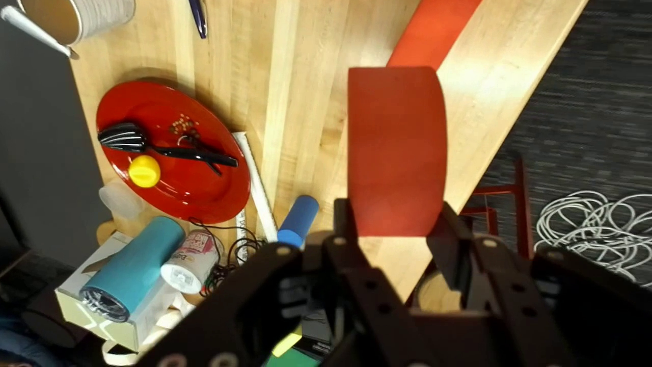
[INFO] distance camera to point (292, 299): 0.114 meters
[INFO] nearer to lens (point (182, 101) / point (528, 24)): Point (528, 24)
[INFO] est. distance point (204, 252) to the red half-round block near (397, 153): 0.595 meters
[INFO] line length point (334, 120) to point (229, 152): 0.165 meters
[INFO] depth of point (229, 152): 0.537 meters
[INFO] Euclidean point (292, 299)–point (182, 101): 0.458 meters
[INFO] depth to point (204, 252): 0.673 meters
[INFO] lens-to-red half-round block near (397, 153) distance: 0.149 meters
